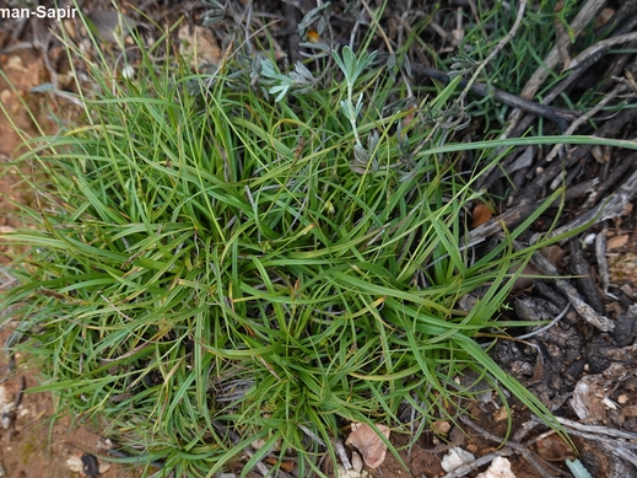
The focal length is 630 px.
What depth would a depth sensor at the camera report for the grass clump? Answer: About 0.338m.
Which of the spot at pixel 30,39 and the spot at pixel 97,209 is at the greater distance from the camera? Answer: The spot at pixel 30,39.
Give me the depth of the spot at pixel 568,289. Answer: About 0.337m.
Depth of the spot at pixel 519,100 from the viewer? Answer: About 0.352m.
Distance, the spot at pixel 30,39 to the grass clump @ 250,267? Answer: About 0.235m.
